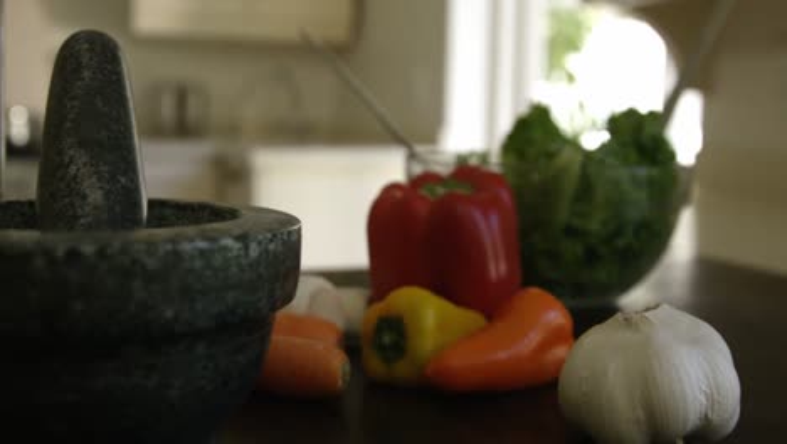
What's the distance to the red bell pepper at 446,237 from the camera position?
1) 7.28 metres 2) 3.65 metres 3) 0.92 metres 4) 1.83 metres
3

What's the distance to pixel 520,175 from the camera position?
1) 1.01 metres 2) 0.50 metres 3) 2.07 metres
1

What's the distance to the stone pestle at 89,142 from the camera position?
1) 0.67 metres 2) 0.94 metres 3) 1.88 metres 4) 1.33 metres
1

